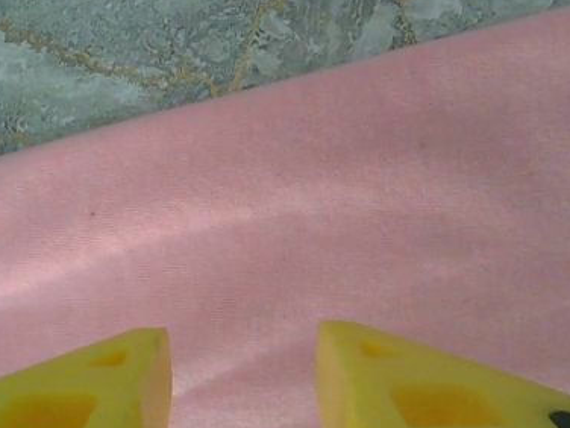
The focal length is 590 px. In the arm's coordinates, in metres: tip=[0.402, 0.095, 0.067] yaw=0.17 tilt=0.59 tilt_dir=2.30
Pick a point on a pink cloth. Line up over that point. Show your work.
Pink cloth: at (496, 196)
Spot straight below the gripper: (311, 286)
Offset right in the picture ≈ 0.041 m
Offset up in the picture ≈ 0.021 m
Picture right, in the arm's axes = (cos(yaw), sin(yaw)) = (cos(0.17), sin(0.17)) = (0.986, 0.169)
Picture up, in the arm's axes = (-sin(yaw), cos(yaw)) = (-0.169, 0.986)
Move = offset right * picture right + offset up * picture up = 0.041 * (0.986, 0.169) + 0.021 * (-0.169, 0.986) = (0.037, 0.028) m
Target = tip + move = (0.402, 0.095) + (0.037, 0.028) = (0.439, 0.123) m
Distance to move = sqrt(0.037^2 + 0.028^2) = 0.046 m
Already lined up (within 0.02 m)? 0.046 >= 0.02, so no
